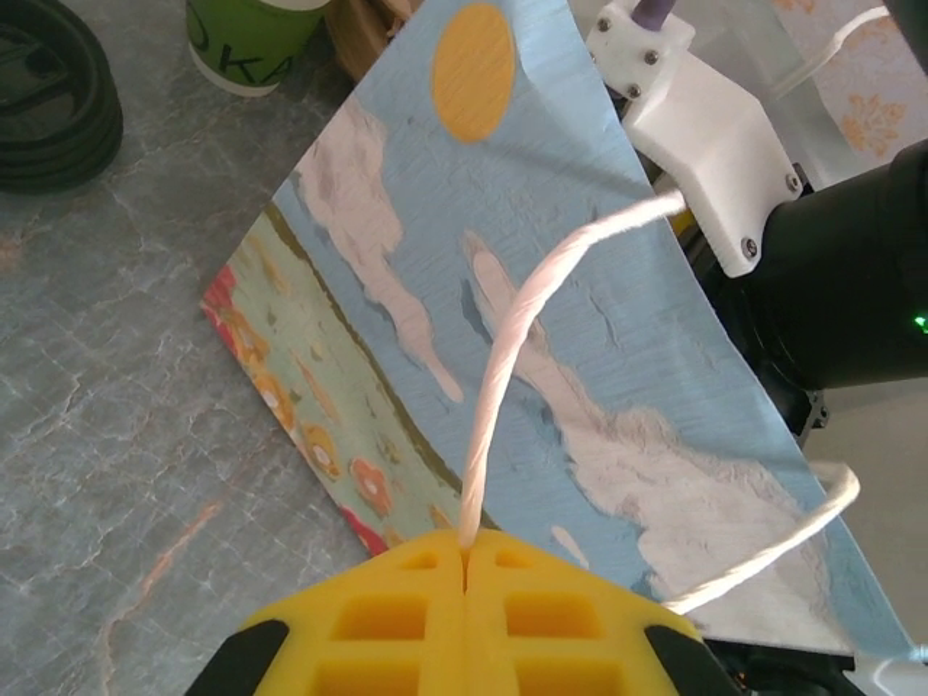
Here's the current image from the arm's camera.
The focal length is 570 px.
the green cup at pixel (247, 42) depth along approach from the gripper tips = 29.6 cm
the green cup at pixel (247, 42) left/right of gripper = left
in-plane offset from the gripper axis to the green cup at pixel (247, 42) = left: 12.6 cm, up: 8.9 cm
